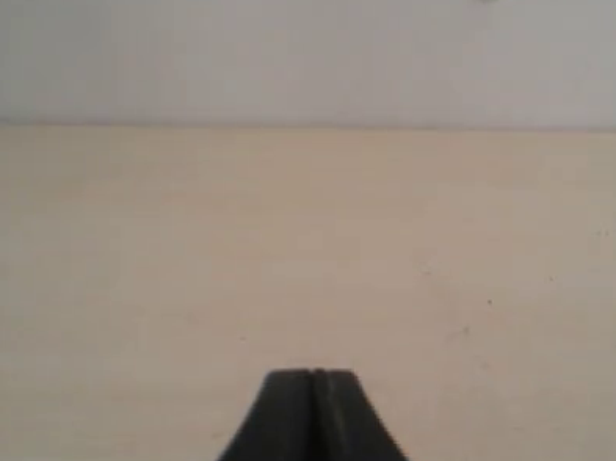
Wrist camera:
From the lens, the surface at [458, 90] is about 27 inches away.
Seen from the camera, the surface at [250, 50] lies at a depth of 27 inches.
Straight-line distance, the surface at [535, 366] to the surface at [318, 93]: 14 inches.
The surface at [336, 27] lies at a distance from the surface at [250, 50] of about 3 inches.
